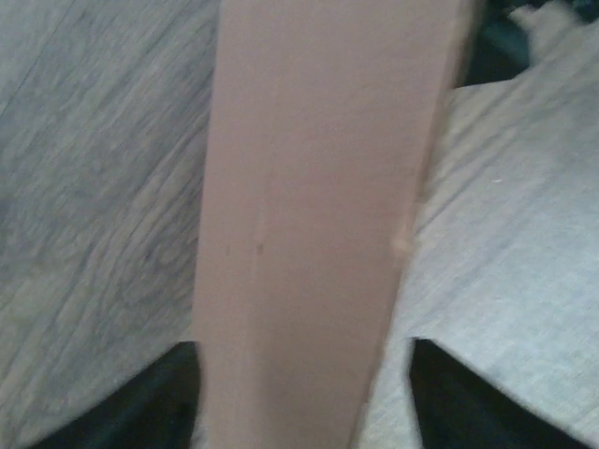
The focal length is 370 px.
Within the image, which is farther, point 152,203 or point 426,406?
point 152,203

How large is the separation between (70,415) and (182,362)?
281 millimetres

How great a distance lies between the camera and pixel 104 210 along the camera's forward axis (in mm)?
272

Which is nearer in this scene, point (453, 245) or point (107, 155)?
point (453, 245)

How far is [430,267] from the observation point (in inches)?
8.77

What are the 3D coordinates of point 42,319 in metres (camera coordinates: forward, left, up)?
(0.286, 0.205, -0.072)

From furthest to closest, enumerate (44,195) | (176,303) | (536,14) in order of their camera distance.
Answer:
1. (44,195)
2. (176,303)
3. (536,14)

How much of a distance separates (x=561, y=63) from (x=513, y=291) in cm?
13.3

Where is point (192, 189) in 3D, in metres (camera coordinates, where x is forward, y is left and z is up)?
(0.256, 0.078, 0.027)

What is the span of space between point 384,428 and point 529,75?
230 millimetres

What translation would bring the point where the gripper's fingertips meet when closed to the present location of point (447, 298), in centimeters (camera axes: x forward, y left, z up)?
(12.6, -8.7, -0.8)

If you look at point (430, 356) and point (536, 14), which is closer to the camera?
point (430, 356)

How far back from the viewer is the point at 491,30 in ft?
0.35

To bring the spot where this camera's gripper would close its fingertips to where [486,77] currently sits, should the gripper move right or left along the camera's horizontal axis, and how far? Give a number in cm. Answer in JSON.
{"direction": "right", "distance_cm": 6.0}

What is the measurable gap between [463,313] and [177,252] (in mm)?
193

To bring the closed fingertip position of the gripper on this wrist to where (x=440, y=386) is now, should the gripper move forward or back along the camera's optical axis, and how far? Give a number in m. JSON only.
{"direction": "back", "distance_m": 0.025}

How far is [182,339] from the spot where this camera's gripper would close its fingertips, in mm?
191

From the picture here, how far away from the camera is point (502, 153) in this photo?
0.21 meters

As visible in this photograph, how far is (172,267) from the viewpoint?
0.854ft

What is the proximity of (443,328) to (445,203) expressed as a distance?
0.08 metres

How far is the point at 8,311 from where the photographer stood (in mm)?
293

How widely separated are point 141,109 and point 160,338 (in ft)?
0.54

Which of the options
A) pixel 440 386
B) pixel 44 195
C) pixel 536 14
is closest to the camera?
pixel 440 386

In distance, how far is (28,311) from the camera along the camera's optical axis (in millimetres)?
288

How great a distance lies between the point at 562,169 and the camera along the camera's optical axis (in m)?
0.21

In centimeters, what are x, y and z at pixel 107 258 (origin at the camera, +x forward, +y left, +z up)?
(27.2, 14.7, -2.3)

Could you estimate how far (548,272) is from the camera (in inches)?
8.21
